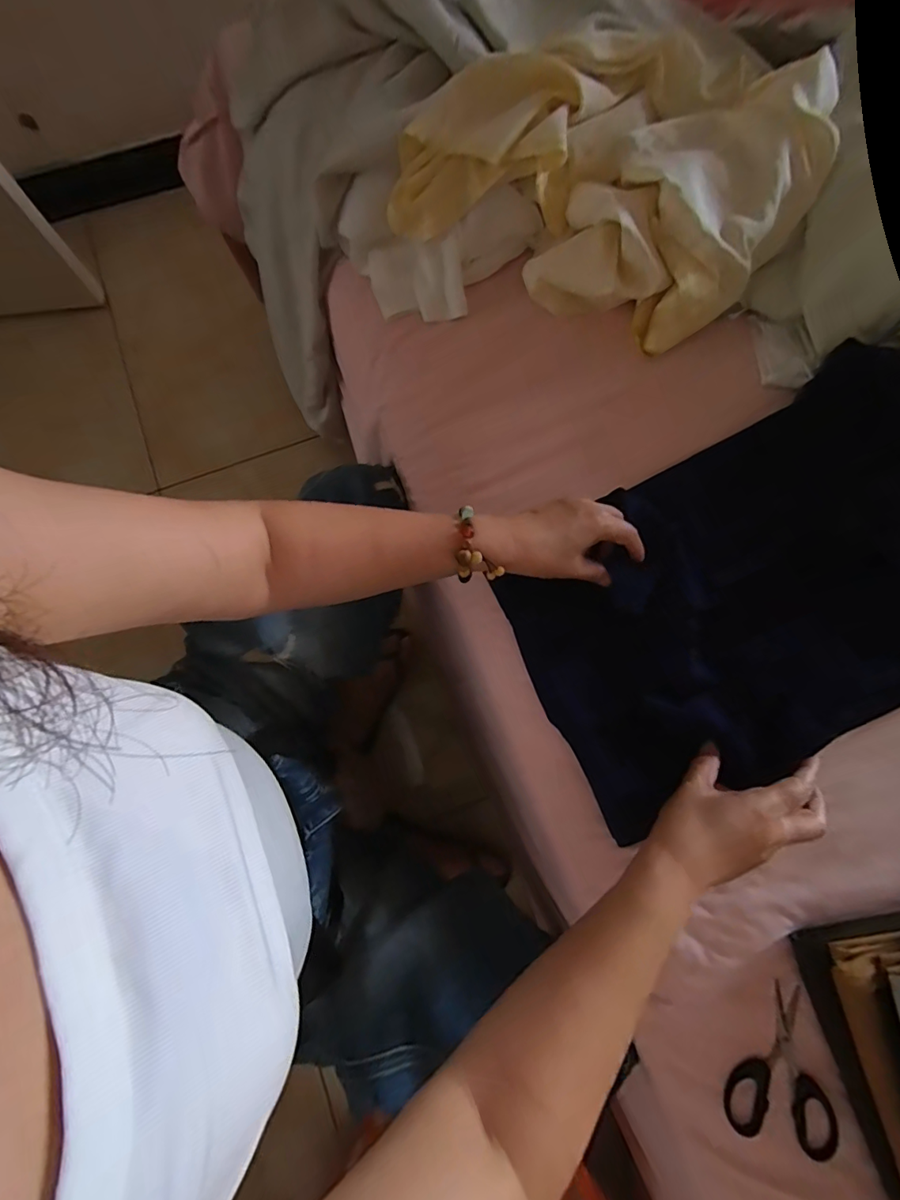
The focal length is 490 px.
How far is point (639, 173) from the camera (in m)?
0.36
